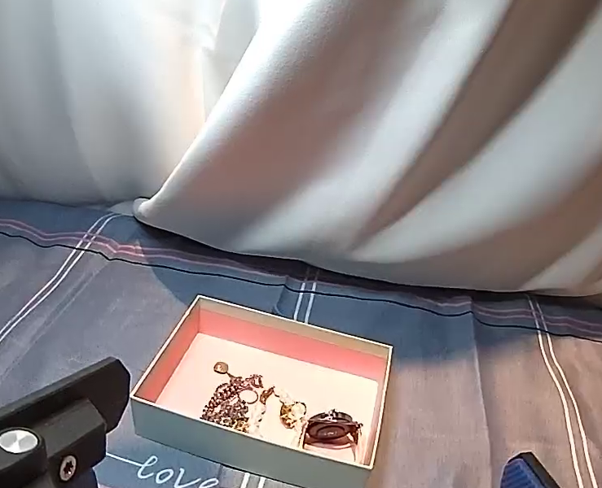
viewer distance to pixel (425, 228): 0.50 meters
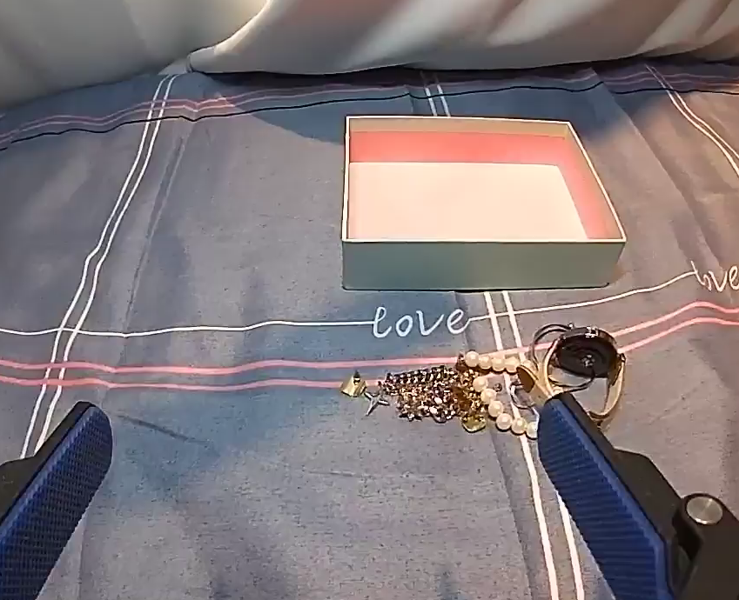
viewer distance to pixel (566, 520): 0.25 meters
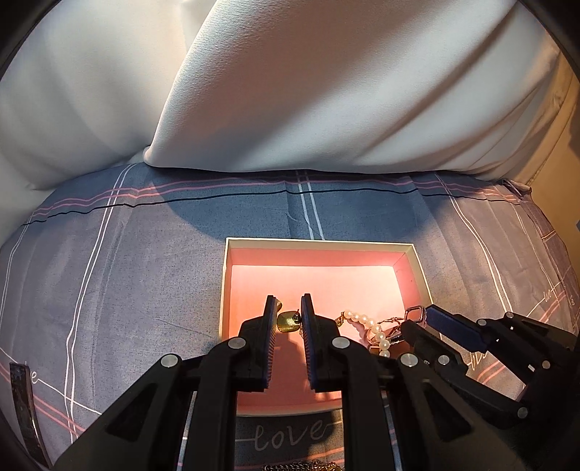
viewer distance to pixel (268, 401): 0.16 meters
